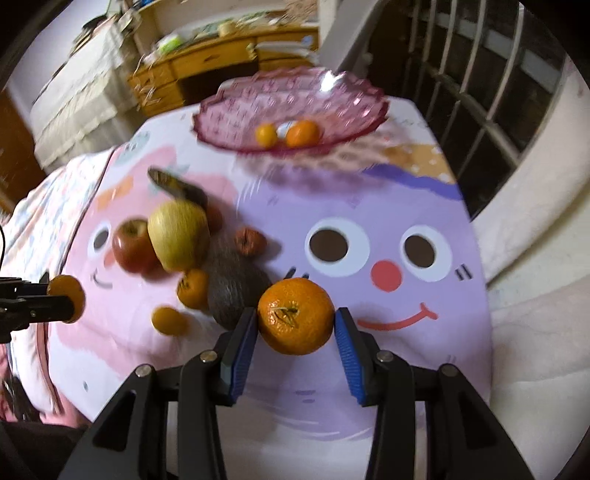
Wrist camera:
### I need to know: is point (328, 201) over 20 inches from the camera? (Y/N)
N

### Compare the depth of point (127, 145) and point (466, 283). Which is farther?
Point (127, 145) sits farther back.

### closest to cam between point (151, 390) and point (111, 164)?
point (151, 390)

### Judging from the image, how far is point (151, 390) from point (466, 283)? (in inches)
Just about 11.1 inches.

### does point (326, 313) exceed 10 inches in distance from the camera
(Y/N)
N

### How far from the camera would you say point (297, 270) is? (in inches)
I'd estimate 8.8 inches.

